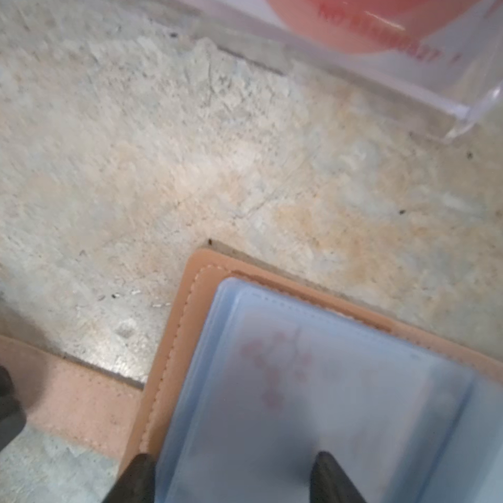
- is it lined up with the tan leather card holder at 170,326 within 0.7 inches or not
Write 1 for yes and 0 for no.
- 0
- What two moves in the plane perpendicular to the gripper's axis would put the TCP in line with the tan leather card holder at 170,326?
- left: 0.7 inches, then up: 1.2 inches
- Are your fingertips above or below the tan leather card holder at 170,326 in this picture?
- below
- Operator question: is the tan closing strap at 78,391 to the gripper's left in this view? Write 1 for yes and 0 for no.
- 1
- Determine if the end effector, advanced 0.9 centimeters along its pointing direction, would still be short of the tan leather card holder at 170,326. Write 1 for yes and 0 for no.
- 1
